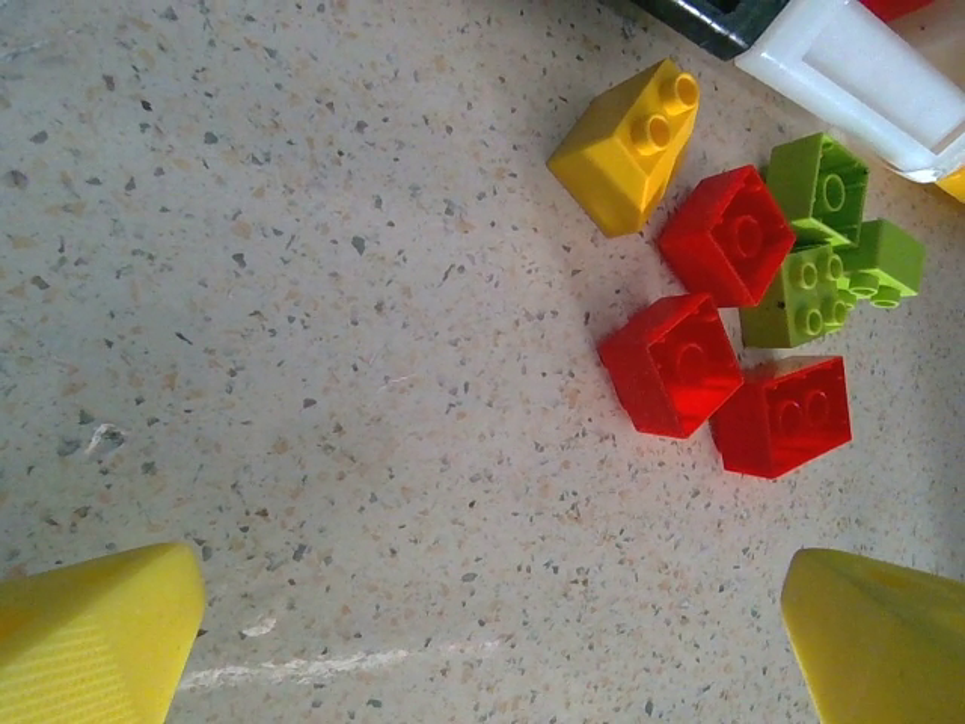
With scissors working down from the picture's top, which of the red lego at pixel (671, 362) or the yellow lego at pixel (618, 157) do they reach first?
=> The yellow lego.
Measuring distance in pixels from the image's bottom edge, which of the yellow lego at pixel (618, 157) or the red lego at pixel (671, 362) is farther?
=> The yellow lego.
